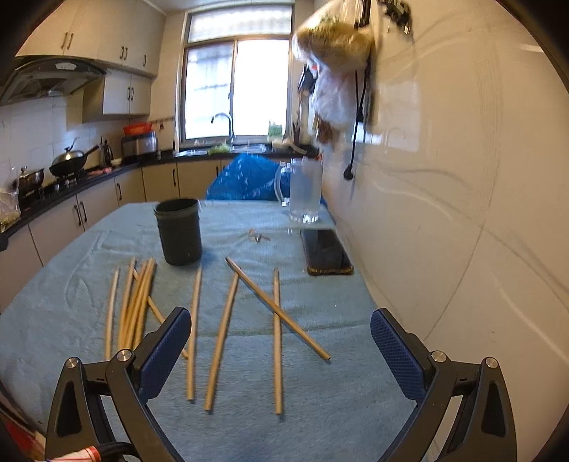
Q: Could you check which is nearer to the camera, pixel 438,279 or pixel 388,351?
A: pixel 388,351
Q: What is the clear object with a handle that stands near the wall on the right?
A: It is a clear jug.
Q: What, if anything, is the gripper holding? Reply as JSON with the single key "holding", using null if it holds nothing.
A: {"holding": null}
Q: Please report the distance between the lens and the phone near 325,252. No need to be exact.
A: about 40 cm
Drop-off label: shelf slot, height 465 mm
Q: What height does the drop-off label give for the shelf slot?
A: 465 mm
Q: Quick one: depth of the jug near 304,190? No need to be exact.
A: about 51 cm
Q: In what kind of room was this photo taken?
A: It was taken in a kitchen.
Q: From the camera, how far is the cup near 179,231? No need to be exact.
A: about 32 cm
